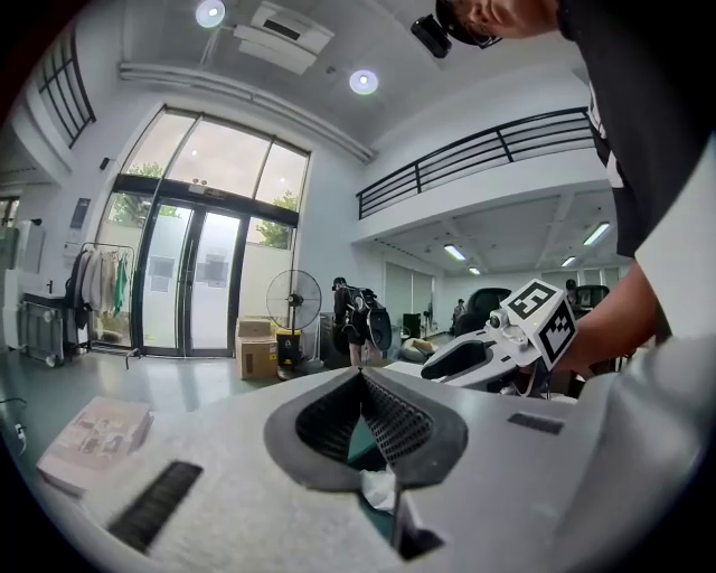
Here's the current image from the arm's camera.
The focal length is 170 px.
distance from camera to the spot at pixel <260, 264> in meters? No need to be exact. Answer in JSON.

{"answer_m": 2.8}

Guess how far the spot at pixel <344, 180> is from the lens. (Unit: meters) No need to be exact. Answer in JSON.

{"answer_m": 3.8}

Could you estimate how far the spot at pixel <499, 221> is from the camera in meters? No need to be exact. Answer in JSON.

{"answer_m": 2.6}

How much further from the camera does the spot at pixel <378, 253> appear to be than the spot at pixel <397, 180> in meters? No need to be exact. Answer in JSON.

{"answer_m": 1.4}

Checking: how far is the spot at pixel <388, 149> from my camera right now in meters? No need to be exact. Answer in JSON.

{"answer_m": 3.5}

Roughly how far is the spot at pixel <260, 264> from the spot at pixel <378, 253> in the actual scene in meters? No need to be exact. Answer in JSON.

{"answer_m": 2.9}

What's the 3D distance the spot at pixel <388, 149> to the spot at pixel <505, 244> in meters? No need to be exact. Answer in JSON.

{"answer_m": 3.8}

